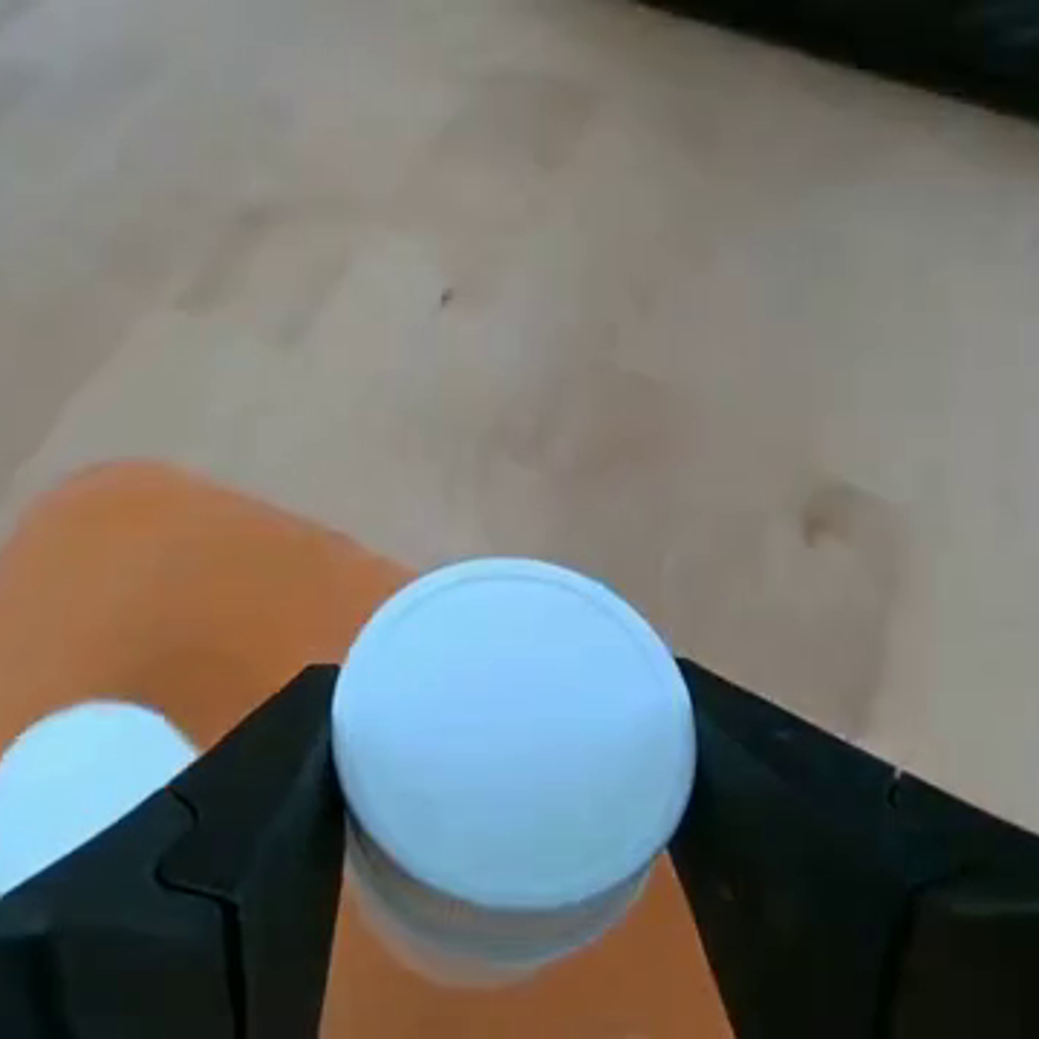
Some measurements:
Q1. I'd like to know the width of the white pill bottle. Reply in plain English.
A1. About 3 centimetres.

